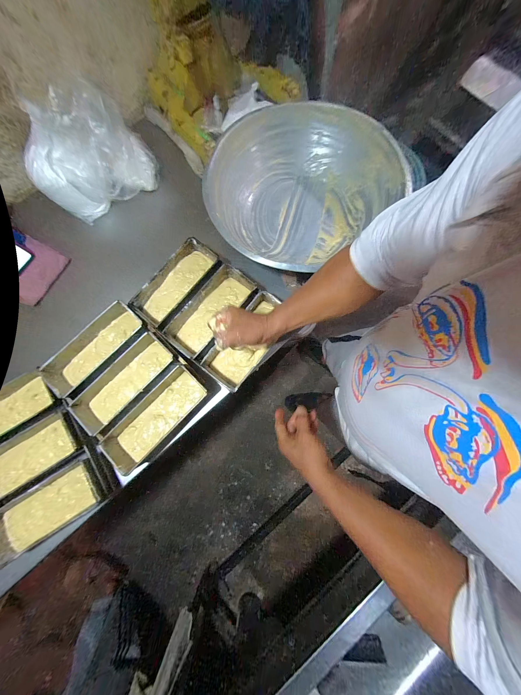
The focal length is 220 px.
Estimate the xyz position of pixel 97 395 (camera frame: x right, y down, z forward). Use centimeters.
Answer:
(-39.1, 11.5, 52.9)

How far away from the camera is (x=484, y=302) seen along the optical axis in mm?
174

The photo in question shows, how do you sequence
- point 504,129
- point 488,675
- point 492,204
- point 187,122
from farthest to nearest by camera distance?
point 187,122 > point 488,675 > point 504,129 > point 492,204

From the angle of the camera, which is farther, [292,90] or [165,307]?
[292,90]

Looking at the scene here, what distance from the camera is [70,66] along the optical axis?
0.59 meters

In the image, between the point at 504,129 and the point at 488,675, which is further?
the point at 488,675

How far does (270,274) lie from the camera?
0.60 meters

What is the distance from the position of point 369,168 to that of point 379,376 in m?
0.60

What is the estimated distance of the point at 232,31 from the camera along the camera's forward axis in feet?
1.91

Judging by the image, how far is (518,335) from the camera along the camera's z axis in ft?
0.51

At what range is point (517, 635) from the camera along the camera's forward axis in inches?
7.28

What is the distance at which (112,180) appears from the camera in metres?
0.62

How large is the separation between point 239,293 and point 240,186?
0.31 m

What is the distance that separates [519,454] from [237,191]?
73.0cm

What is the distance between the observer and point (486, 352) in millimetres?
173

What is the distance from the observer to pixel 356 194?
2.042ft

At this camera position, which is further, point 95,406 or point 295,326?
point 95,406

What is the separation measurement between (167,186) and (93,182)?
19.3 cm

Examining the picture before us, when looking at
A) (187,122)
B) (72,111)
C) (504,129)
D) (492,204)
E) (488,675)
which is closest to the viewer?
(492,204)

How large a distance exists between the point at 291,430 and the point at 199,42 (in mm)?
1043

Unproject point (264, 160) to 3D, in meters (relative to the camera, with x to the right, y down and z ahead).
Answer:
(0.012, -0.542, 0.638)

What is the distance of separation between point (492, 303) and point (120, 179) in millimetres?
859

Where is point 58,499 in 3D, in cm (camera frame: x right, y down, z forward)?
(-44.4, 33.4, 48.5)
